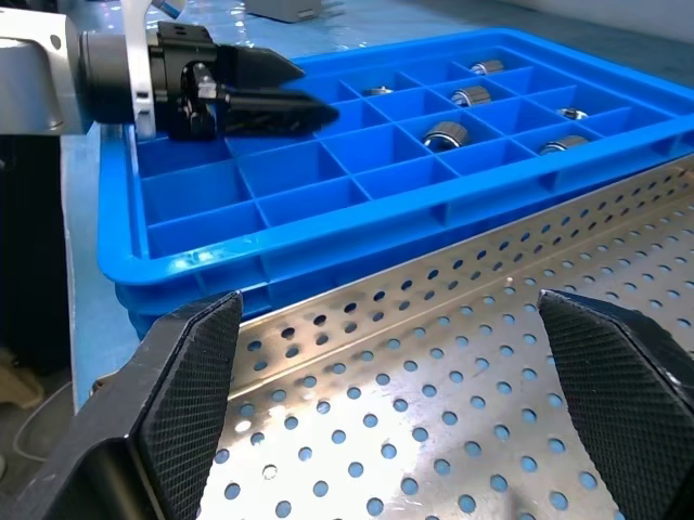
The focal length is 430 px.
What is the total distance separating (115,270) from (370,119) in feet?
0.721

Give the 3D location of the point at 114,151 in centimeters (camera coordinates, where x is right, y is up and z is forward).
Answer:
(-13.1, 6.5, 24.7)

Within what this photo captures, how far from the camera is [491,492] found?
15.6cm

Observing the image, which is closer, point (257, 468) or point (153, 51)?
point (257, 468)

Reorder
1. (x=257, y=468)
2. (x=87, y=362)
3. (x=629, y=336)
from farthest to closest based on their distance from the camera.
(x=87, y=362) > (x=257, y=468) > (x=629, y=336)

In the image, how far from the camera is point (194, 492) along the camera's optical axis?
2.74 inches

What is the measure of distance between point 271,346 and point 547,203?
166mm

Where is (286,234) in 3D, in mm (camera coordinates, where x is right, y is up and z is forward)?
(-21, 11, 174)

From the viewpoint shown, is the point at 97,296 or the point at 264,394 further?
the point at 97,296

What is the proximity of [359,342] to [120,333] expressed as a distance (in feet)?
0.392

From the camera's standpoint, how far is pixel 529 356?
19.9 cm

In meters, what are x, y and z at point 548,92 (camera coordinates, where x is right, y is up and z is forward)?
(0.164, 0.133, 0.333)

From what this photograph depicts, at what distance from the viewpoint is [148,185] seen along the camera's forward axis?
24.6 cm

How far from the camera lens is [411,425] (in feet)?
0.579

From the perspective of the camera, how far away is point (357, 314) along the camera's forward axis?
195mm

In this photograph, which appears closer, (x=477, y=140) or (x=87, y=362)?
(x=87, y=362)

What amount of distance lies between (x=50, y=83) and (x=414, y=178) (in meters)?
0.198

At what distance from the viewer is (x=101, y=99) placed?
9.01 inches

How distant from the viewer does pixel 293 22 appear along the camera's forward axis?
707mm

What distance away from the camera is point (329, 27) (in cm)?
66.4

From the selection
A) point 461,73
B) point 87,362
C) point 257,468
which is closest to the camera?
point 257,468

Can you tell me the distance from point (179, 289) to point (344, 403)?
3.30 inches

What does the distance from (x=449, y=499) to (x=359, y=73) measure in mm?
327
